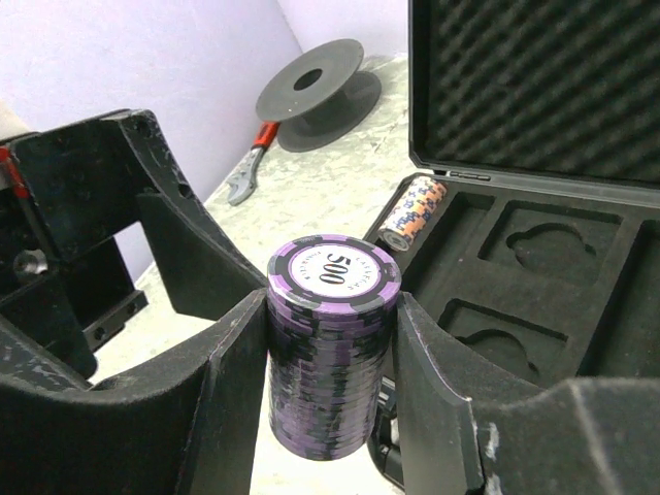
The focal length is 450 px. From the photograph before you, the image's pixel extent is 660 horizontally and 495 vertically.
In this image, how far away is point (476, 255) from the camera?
365mm

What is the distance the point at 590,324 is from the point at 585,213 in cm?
10.3

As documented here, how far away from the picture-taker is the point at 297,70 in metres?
0.758

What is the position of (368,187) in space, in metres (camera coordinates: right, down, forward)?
(0.051, -0.078, 0.580)

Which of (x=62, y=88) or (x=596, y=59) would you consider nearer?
(x=596, y=59)

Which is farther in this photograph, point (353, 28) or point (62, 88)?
point (353, 28)

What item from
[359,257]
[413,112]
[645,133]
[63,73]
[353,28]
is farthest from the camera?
[353,28]

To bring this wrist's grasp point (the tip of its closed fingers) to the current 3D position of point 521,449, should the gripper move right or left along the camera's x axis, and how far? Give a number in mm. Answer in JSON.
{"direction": "right", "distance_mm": 20}

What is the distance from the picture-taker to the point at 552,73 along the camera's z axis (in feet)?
1.200

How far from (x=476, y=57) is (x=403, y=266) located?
0.208 m

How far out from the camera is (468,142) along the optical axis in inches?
17.36

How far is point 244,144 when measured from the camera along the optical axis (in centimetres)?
87.2

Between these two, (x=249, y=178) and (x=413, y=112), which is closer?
(x=413, y=112)

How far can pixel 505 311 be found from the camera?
12.66 inches

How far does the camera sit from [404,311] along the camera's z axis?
4.78 inches

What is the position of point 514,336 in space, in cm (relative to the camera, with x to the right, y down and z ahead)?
(13.5, 6.5, 32.1)

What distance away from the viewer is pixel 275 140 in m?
0.790

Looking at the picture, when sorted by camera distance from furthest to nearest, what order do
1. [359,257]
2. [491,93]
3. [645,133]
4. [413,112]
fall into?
[413,112] → [491,93] → [645,133] → [359,257]

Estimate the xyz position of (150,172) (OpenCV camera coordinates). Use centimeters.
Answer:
(-7.8, -3.3, 19.8)

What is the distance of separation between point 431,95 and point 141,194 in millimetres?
340

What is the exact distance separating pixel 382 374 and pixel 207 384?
0.075 metres

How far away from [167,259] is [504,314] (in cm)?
23.5

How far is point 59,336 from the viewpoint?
185 millimetres

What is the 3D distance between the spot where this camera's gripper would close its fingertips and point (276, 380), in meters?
0.030

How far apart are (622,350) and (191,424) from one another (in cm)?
30.5

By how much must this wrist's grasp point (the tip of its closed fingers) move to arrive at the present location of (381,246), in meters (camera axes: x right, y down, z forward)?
(0.050, -0.018, 0.291)

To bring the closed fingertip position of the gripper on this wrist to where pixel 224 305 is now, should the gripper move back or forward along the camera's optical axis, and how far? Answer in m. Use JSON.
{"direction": "forward", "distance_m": 0.065}
